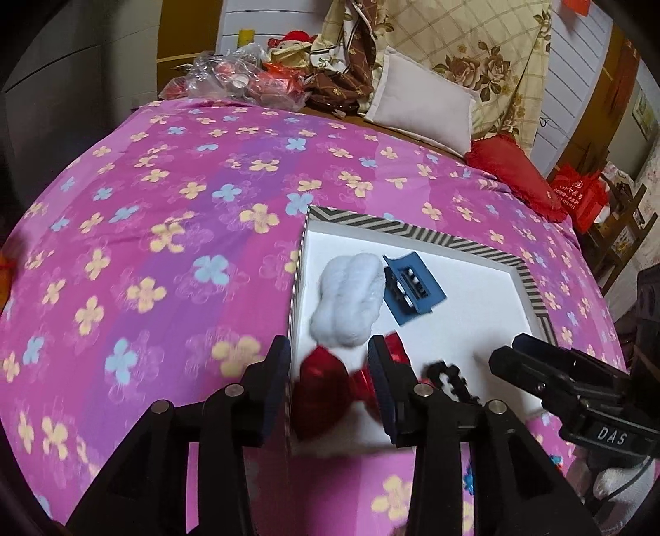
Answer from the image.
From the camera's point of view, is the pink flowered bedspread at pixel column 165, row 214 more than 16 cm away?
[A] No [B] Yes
[B]
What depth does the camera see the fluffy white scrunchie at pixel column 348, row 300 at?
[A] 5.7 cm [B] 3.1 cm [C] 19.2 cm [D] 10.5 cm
[C]
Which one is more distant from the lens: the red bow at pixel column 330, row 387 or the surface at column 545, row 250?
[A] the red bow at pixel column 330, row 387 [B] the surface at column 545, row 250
[B]
